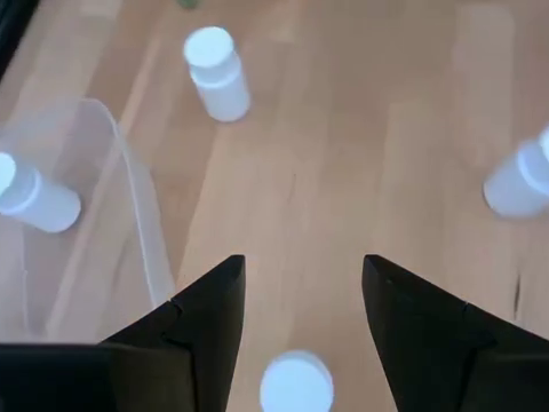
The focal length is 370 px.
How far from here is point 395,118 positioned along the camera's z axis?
0.309 metres

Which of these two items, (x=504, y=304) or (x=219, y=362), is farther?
(x=504, y=304)

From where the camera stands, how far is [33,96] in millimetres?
355

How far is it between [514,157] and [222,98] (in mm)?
210

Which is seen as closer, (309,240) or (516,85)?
(309,240)

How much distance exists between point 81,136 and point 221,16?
6.99 inches

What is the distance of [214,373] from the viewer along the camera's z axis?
7.1cm

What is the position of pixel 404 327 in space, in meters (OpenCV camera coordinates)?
(0.028, 0.026, 0.080)

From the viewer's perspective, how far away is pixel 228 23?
0.360 meters

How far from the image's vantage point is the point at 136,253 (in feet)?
0.960

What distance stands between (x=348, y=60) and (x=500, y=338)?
1.022 ft

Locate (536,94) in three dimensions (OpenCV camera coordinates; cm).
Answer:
(21.0, -9.0, 30.4)

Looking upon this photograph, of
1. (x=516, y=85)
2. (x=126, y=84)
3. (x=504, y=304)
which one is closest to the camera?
(x=504, y=304)

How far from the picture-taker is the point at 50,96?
1.157 feet

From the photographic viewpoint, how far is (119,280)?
287mm

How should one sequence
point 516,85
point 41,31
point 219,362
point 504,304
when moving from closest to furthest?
point 219,362
point 504,304
point 516,85
point 41,31

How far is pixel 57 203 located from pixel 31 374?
0.923 feet

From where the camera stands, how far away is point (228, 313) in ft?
0.264

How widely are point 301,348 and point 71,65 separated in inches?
13.51

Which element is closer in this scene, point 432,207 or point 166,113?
point 432,207

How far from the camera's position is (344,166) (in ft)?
0.983

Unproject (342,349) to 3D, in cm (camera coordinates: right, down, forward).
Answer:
(4.7, 9.9, 25.5)

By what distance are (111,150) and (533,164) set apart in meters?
0.319
